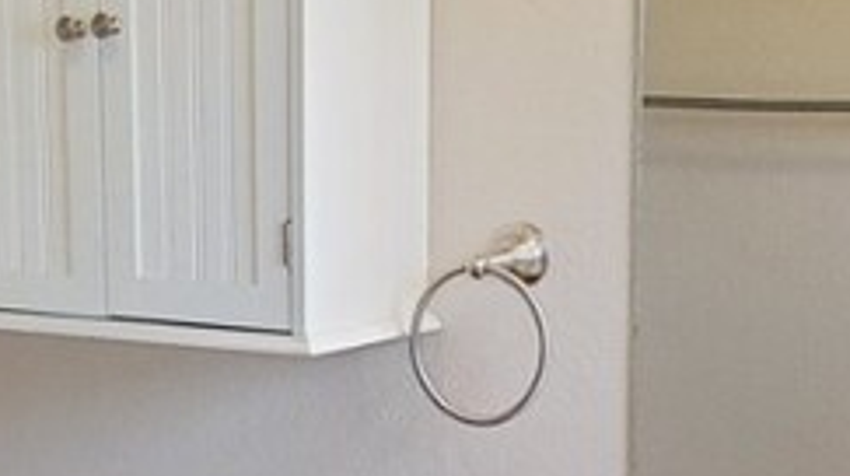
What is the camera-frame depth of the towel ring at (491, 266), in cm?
221.1
